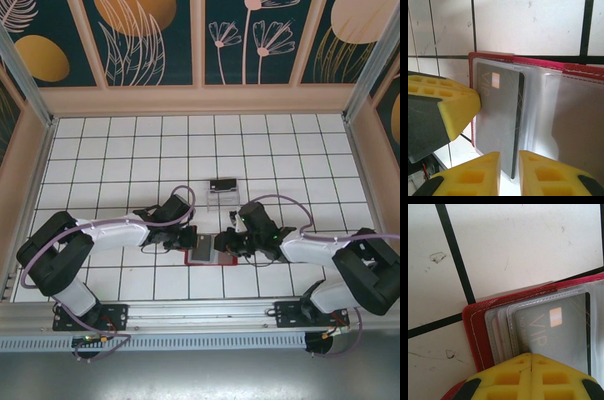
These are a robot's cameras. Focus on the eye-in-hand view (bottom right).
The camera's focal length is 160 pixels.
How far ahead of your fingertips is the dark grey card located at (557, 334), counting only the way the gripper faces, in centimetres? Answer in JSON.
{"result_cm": 1.2}
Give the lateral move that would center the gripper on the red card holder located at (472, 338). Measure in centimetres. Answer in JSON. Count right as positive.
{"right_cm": -3.0}
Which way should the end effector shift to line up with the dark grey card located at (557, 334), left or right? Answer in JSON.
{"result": "right"}
